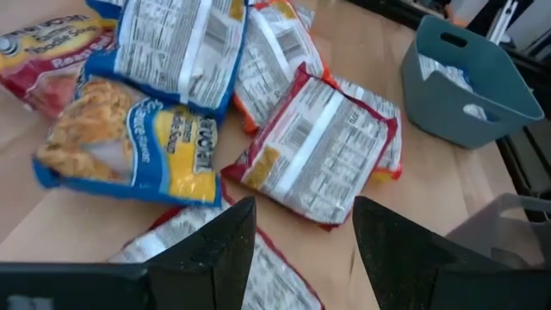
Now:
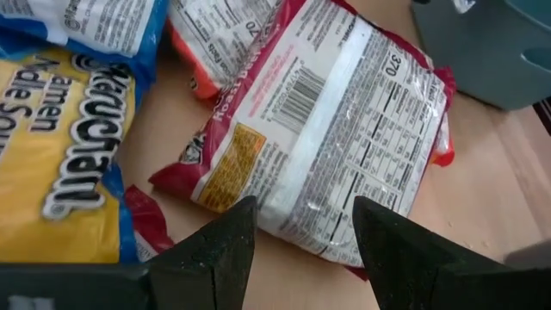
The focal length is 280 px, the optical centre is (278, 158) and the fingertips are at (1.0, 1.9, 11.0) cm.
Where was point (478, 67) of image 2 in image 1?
[441, 117]
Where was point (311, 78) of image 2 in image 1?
[306, 123]
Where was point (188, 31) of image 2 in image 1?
[243, 95]
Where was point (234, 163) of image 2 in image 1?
[263, 164]
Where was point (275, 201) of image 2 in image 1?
[282, 184]
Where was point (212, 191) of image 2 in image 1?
[251, 177]
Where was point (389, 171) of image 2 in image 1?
[346, 174]
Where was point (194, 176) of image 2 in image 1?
[243, 170]
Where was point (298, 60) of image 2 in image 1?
[299, 114]
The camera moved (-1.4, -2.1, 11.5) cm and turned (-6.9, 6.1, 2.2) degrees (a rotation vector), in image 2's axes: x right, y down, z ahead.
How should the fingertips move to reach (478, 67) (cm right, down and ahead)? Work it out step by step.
Match in image 1: (441, 117)
Lens distortion: small
With the camera's turn undone = (441, 117) rotated by (6.9, -6.1, -2.2) degrees = (405, 79)
Shift in x = 405 - 478 = -73 px
Pixels from centre = 405 - 278 = 127 px
Depth = (focal length * move right - pixels from centre * move ahead) / shift = (280 * (-1.4) - 127 * 11.5) / (-73) = (-392 - 1460.5) / (-73) = -1852.5 / (-73) = 25.4 cm
Right of the camera ~ 18.5 cm
Down from the camera ~ -8.3 cm
Offset = (right, down, depth) - fingertips = (18.5, -8.3, 25.4) - (1.0, 1.9, 11.0) = (17.5, -10.2, 14.4) cm
Would the fingertips close on that exact spot? no
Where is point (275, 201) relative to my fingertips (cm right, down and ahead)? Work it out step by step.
Match in image 1: (282, 184)
Lens distortion: small
With the camera's turn undone = (282, 184) rotated by (6.9, -6.1, -2.2) degrees = (252, 151)
Shift in y = 151 - 201 = -50 px
Pixels from centre = 151 - 158 = -7 px
Depth = (focal length * move down - pixels from centre * move ahead) / shift = (280 * (-2.1) - (-7) * 11.5) / (-50) = (-588 - (-80.5)) / (-50) = -507.5 / (-50) = 10.2 cm
Right of the camera = (x - centre x) * depth / focal length = (275 - 278) * 10.2 / 280 = -0.1 cm
Down from the camera = (y - centre y) * depth / focal length = (201 - 158) * 10.2 / 280 = 1.6 cm
Offset = (right, down, depth) - fingertips = (-0.1, 1.6, 10.2) - (1.0, 1.9, 11.0) = (-1.1, -0.3, -0.8) cm
Would the fingertips close on that exact spot? yes
